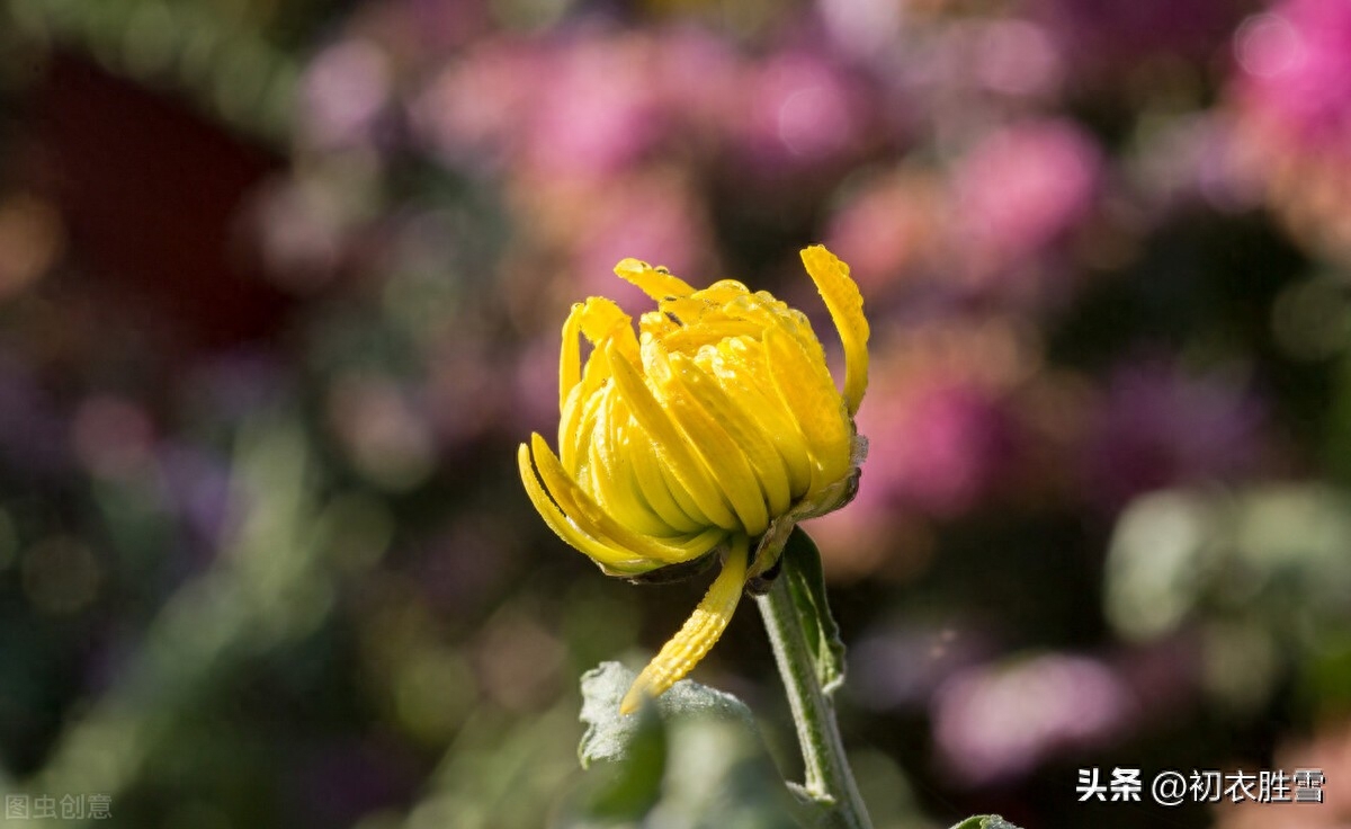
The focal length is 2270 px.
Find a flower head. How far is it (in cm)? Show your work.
Position in the image: (700, 437)
Edges: (623, 709), (813, 247)
Span in pixels = sqrt((813 - 623)^2 + (709 - 247)^2) = 500 px
Real span: about 5.7 cm
Depth = focal length * real span / span in pixels = 2270 * 5.7 / 500 = 25.9 cm
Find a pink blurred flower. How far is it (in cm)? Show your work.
Position in the image: (1026, 713)
Edges: (933, 737), (1126, 688)
Span in pixels = sqrt((1126 - 933)^2 + (737 - 688)^2) = 199 px
Real span: about 5.6 cm
Depth = focal length * real span / span in pixels = 2270 * 5.6 / 199 = 63.9 cm
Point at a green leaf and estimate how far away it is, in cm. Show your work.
Position in the image: (664, 707)
Edges: (581, 716), (743, 702)
Span in pixels = sqrt((743 - 581)^2 + (716 - 702)^2) = 163 px
Real span: about 1.7 cm
Depth = focal length * real span / span in pixels = 2270 * 1.7 / 163 = 23.7 cm
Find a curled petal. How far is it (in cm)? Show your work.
Position in the image: (608, 524)
Edges: (535, 466), (689, 559)
Span in pixels = sqrt((689 - 535)^2 + (559 - 466)^2) = 180 px
Real span: about 2.0 cm
Depth = focal length * real span / span in pixels = 2270 * 2.0 / 180 = 25.2 cm
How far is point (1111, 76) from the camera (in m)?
0.756
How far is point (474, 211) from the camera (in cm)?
96.9
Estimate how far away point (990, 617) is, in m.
0.723
